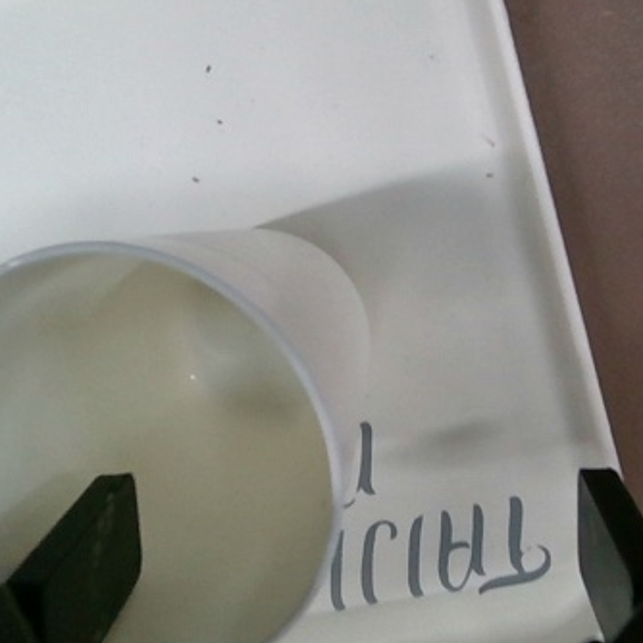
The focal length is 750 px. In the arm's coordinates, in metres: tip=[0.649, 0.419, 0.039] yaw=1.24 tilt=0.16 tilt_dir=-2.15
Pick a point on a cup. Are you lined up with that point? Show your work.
Cup: at (195, 364)
Going straight down, the gripper lands at: (358, 484)
Offset right in the picture ≈ -0.051 m
Offset up in the picture ≈ 0.016 m
Picture right, in the arm's axes = (cos(yaw), sin(yaw)) = (cos(1.24), sin(1.24)) = (0.325, 0.946)
Picture up, in the arm's axes = (-sin(yaw), cos(yaw)) = (-0.946, 0.325)
Move = offset right × picture right + offset up × picture up = -0.051 × (0.325, 0.946) + 0.016 × (-0.946, 0.325) = (-0.032, -0.043) m
Goal = tip + move = (0.649, 0.419) + (-0.032, -0.043) = (0.617, 0.376) m
Distance to move = √((-0.032)² + (-0.043)²) = 0.054 m
Lined up (within 0.02 m)? 0.054 ≥ 0.02, so no
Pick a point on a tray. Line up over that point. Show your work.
Tray: at (258, 37)
Going straight down, the gripper lands at: (358, 484)
Offset right in the picture ≈ -0.032 m
Offset up in the picture ≈ 0.103 m
Picture right, in the arm's axes = (cos(yaw), sin(yaw)) = (cos(1.24), sin(1.24)) = (0.325, 0.946)
Picture up, in the arm's axes = (-sin(yaw), cos(yaw)) = (-0.946, 0.325)
Move = offset right × picture right + offset up × picture up = -0.032 × (0.325, 0.946) + 0.103 × (-0.946, 0.325) = (-0.108, 0.003) m
Goal = tip + move = (0.649, 0.419) + (-0.108, 0.003) = (0.541, 0.422) m
Distance to move = √((-0.108)² + 0.003²) = 0.108 m
Already lined up (within 0.02 m)? 0.108 ≥ 0.02, so no
